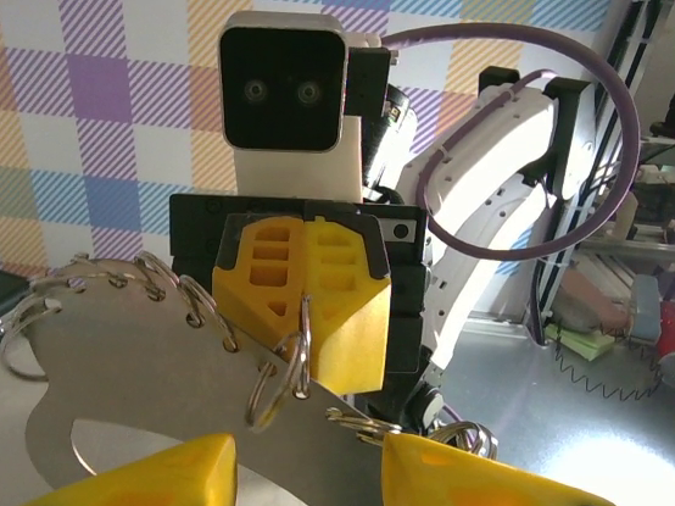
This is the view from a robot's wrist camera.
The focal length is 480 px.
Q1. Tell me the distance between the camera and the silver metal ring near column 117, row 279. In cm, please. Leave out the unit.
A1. 11.7

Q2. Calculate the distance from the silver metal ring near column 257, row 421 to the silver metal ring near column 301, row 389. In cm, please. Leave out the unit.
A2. 1.2

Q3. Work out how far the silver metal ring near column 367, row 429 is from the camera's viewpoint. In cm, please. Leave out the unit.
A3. 10.5

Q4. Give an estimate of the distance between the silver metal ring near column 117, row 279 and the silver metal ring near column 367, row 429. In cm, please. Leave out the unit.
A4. 6.9

